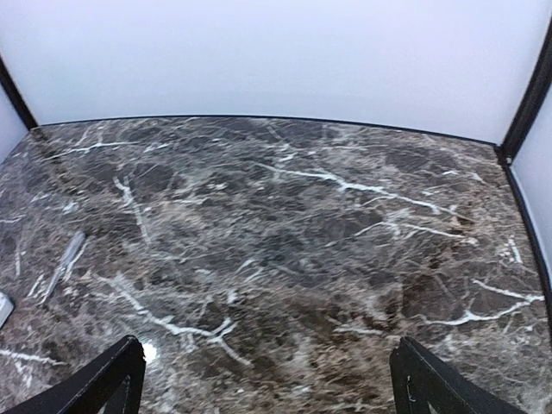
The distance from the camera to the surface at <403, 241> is 32.7 centimeters.
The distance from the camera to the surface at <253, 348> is 26.7 centimeters.
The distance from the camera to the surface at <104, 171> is 46.0 centimeters.
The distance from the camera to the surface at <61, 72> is 52.2 centimeters.
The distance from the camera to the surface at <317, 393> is 23.3 centimeters.
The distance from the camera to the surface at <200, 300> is 30.4 centimeters.
